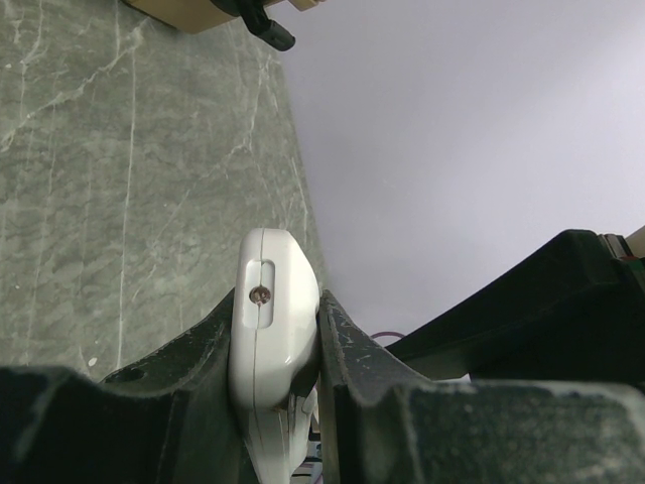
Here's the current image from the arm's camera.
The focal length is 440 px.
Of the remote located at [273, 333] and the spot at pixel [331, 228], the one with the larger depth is the spot at pixel [331, 228].
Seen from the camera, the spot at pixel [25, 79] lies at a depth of 0.321 m.
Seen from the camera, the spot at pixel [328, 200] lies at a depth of 0.824 m.
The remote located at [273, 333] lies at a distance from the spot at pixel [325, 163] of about 0.737 m.
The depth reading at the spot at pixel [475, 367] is 0.188 m.
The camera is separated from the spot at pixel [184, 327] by 0.436 m.
